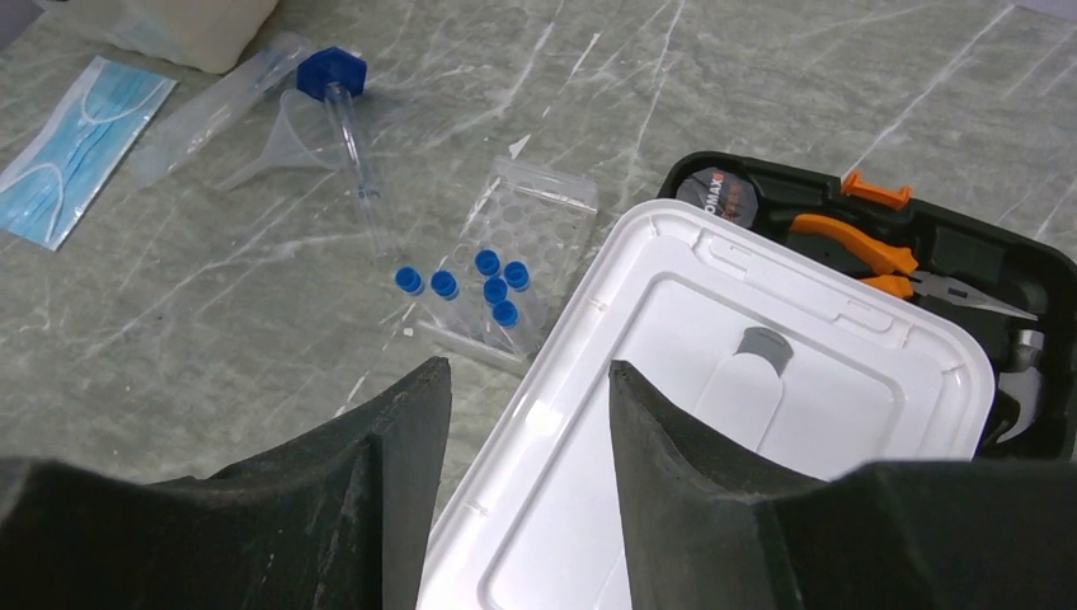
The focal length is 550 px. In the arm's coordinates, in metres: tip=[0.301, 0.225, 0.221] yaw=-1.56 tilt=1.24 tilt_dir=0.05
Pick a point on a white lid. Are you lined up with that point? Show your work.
White lid: pixel (880, 393)
Spot straight below the gripper: (577, 446)
Error right in the image ~ 0.168 m
Error up in the image ~ 0.025 m
Image right, in the arm's axes = (cos(yaw), sin(yaw)) = (cos(-1.56), sin(-1.56)) = (0.011, -1.000)
Image up, in the arm's axes = (-sin(yaw), cos(yaw)) = (1.000, 0.011)
Move = error right * image right + error up * image up = 0.168 * (0.011, -1.000) + 0.025 * (1.000, 0.011) = (0.027, -0.168) m
New position = tip + move = (0.301, 0.225) + (0.027, -0.168) = (0.328, 0.057) m
Distance to move = sqrt(0.027**2 + (-0.168)**2) = 0.170 m
Lined up (within 0.02 m)? 0.170 >= 0.02, so no
